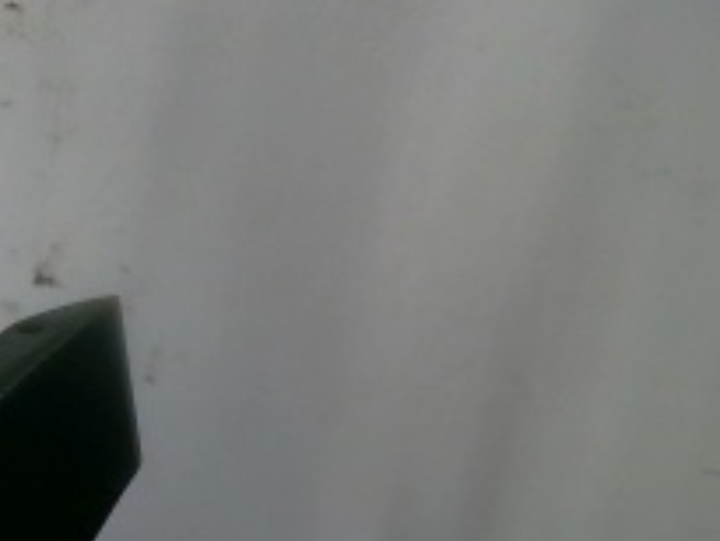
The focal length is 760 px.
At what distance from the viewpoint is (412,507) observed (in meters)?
0.207

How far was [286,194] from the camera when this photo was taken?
21.4cm

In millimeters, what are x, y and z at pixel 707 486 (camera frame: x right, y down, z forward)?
(93, 58, 197)

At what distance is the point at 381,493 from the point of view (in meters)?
0.208

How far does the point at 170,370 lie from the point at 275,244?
0.154ft

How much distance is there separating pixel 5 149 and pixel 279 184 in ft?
0.269

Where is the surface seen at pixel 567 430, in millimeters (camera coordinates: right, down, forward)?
(56, 43, 202)

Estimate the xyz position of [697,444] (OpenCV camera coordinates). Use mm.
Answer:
(90, 47, 198)

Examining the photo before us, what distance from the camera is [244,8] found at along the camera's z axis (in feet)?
0.714

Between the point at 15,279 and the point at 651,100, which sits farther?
the point at 15,279

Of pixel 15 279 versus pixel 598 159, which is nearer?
pixel 598 159

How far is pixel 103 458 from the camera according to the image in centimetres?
9.1

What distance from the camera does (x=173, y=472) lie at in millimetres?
216

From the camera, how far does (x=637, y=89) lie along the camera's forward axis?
0.203 m

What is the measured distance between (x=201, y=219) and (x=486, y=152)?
0.267 feet

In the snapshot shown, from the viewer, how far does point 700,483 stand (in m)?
0.197

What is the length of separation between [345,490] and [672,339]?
9.8 centimetres

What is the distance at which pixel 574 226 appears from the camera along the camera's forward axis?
0.668ft

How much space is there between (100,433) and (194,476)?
13.2 centimetres

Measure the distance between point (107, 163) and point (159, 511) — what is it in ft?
0.329

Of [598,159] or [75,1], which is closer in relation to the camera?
[598,159]
